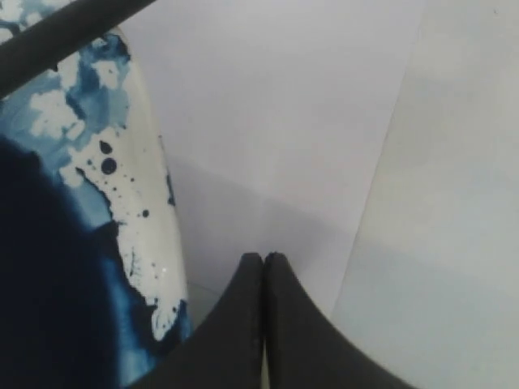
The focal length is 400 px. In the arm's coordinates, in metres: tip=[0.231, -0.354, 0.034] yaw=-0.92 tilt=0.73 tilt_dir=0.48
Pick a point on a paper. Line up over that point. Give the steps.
Paper: at (268, 106)
Spot straight below the gripper: (258, 286)
Offset right in the image ≈ 0.003 m
Offset up in the image ≈ 0.067 m
Image right, in the arm's axes = (cos(yaw), sin(yaw)) = (cos(-0.92), sin(-0.92)) = (0.606, -0.796)
Image up, in the arm's axes = (-sin(yaw), cos(yaw)) = (0.796, 0.606)
Move = offset right × image right + offset up × image up = 0.003 × (0.606, -0.796) + 0.067 × (0.796, 0.606) = (0.055, 0.038) m
New position = tip + move = (0.231, -0.354) + (0.055, 0.038) = (0.286, -0.316) m
Length of the move = √(0.055² + 0.038²) = 0.067 m
Already lined up (within 0.02 m)? 0.067 ≥ 0.02, so no
